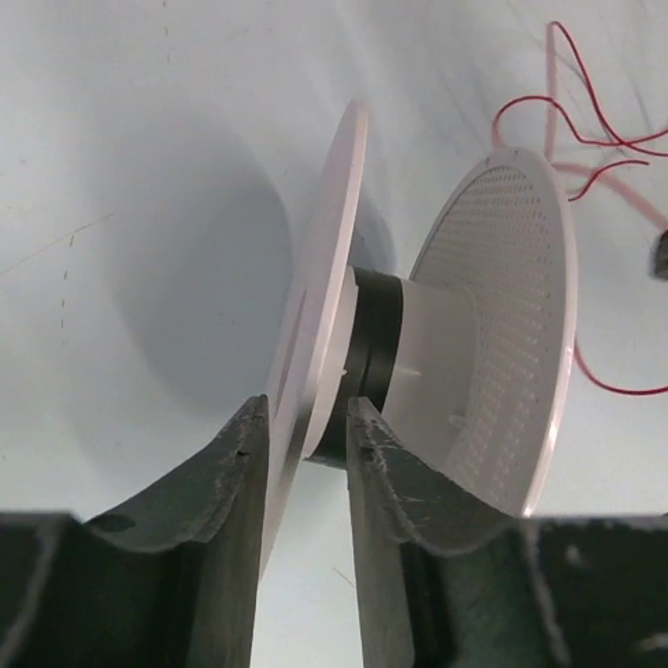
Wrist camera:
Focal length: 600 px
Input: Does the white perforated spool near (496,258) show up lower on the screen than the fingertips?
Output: no
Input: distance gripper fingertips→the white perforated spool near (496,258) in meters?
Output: 0.099 m
